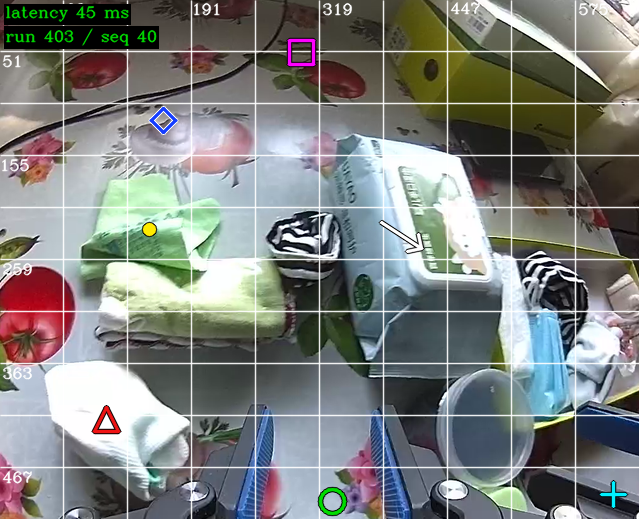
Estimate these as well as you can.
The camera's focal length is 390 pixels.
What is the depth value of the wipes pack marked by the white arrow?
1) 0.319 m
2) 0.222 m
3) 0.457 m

2)

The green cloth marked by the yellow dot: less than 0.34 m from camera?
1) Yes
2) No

1)

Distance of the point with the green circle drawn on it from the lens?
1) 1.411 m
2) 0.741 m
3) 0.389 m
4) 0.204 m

4)

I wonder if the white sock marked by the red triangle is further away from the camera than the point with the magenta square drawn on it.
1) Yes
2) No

2)

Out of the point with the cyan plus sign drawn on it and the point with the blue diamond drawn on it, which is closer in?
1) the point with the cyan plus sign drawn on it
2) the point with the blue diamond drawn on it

1)

